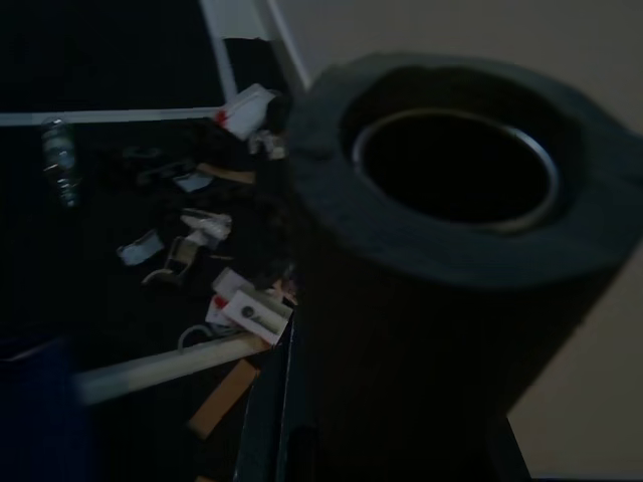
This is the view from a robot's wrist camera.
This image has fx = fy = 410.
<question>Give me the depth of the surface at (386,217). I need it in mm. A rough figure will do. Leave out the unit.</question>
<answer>38</answer>
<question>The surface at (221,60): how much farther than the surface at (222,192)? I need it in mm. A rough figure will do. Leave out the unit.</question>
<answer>241</answer>
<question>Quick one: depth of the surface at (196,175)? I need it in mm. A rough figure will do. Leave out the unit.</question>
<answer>899</answer>
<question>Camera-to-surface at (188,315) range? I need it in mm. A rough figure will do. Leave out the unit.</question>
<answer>761</answer>
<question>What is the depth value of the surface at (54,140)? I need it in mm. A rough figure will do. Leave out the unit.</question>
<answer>846</answer>
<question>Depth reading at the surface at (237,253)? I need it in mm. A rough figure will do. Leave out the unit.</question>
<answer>839</answer>
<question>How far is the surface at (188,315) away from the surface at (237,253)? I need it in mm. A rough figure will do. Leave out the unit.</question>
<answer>157</answer>
